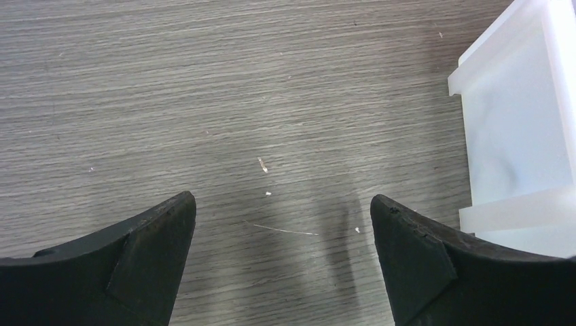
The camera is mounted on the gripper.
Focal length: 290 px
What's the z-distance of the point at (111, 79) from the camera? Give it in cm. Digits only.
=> 19.0
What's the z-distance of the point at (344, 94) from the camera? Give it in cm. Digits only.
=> 19.5
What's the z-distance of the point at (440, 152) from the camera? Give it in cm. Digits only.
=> 18.5
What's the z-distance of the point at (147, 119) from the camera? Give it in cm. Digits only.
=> 18.3
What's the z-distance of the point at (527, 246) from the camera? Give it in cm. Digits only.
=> 12.5
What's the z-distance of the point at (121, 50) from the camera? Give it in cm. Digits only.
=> 19.7
